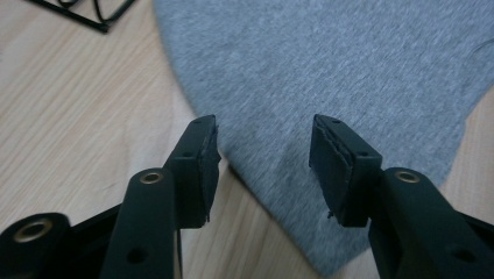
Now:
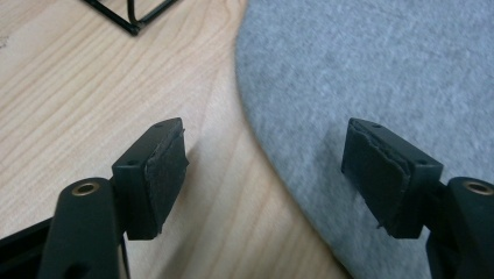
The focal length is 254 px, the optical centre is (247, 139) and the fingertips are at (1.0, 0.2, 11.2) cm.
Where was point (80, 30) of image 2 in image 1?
[60, 37]
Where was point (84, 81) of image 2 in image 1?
[70, 76]
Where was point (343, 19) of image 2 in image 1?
out of view
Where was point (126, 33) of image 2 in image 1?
[98, 32]
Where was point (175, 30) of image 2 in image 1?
[139, 22]
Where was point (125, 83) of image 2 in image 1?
[104, 71]
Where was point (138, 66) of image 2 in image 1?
[112, 57]
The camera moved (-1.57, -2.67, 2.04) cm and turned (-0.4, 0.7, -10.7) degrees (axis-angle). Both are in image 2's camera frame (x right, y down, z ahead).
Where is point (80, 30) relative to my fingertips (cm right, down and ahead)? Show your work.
Same point in image 1: (60, 37)
Lens distortion: small
Corrected for the turn = (60, 37) rotated by (0.4, -0.7, 10.7) degrees = (77, 0)
Parallax in y = 0 − 30 = -30 px
Pixels from centre = 0 − 139 = -139 px
Depth = (focal length × move down − pixels from centre × move ahead) ÷ parallax = (254 × (-2.67) − (-139) × 2.04) ÷ (-30) = (-678.18 − (-283.56)) ÷ (-30) = -394.62 ÷ (-30) = 13.2 cm
Right of the camera = (x − centre x) × depth ÷ focal length = (80 − 247) × 13.2 ÷ 254 = -8.7 cm
Down from the camera = (y − centre y) × depth ÷ focal length = (30 − 139) × 13.2 ÷ 254 = -5.7 cm
From the fingertips = (right, down, depth) − fingertips = (-8.7, -5.7, 13.2) − (1.0, 0.2, 11.2) = (-9.7, -5.9, 2.0) cm
Between the fingers? no
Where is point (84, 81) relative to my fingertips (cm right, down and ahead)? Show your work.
Same point in image 1: (70, 76)
Lens distortion: small
Corrected for the turn = (70, 76) rotated by (0.4, -0.7, 10.7) degrees = (80, 41)
Parallax in y = 41 − 81 = -40 px
Pixels from centre = 41 − 139 = -98 px
Depth = (focal length × move down − pixels from centre × move ahead) ÷ parallax = (254 × (-2.67) − (-98) × 2.04) ÷ (-40) = (-678.18 − (-199.92)) ÷ (-40) = -478.26 ÷ (-40) = 12.0 cm
Right of the camera = (x − centre x) × depth ÷ focal length = (84 − 247) × 12.0 ÷ 254 = -7.7 cm
Down from the camera = (y − centre y) × depth ÷ focal length = (81 − 139) × 12.0 ÷ 254 = -2.7 cm
From the fingertips = (right, down, depth) − fingertips = (-7.7, -2.7, 12.0) − (1.0, 0.2, 11.2) = (-8.7, -2.9, 0.8) cm
Between the fingers? no
